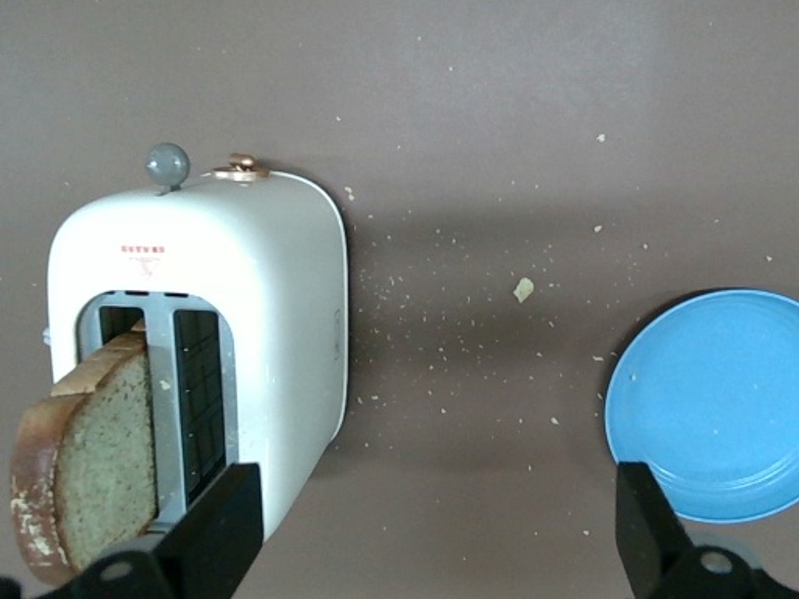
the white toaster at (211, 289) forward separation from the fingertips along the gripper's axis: 0.159 metres
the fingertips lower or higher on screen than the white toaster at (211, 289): Lower
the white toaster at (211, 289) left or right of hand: Left
